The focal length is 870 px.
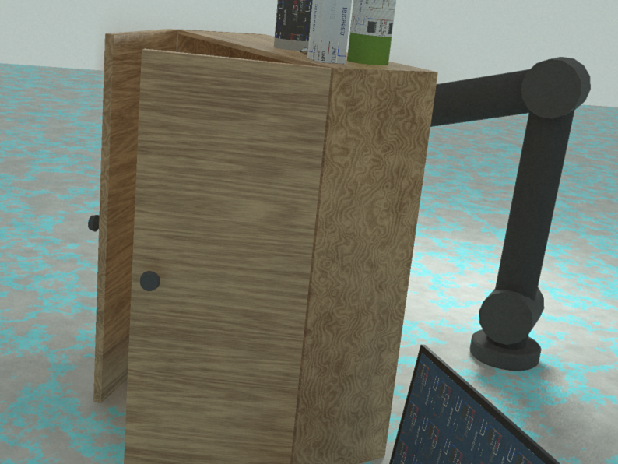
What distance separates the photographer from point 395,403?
61.29 inches

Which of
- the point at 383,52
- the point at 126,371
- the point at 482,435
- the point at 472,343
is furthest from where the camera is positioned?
the point at 472,343

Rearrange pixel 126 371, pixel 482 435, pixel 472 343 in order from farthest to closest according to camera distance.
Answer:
pixel 472 343, pixel 126 371, pixel 482 435

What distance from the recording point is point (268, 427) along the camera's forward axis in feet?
4.091

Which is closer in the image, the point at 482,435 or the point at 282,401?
the point at 482,435

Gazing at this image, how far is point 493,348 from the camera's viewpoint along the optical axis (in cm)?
175.6

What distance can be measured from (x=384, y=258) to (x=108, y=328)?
0.488 m

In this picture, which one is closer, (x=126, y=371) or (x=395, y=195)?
(x=395, y=195)

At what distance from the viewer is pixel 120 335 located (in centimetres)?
148.0

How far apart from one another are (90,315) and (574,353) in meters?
1.032

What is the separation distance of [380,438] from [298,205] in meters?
0.432

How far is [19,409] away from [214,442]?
14.34 inches

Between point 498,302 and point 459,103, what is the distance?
0.402m

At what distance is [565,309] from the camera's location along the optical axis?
6.979 feet

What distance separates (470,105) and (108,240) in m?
0.748

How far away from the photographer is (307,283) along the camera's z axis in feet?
3.886

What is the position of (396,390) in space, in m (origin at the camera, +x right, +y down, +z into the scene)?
(0.162, 0.294, 1.608)

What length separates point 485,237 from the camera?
269.5cm

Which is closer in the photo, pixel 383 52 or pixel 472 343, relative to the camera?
pixel 383 52

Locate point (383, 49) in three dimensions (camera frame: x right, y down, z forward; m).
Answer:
(0.104, -0.256, 1.216)

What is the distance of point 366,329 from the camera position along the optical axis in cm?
127.7

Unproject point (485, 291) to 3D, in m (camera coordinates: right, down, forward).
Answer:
(0.447, 0.151, 2.197)

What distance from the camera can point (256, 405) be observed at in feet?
4.061
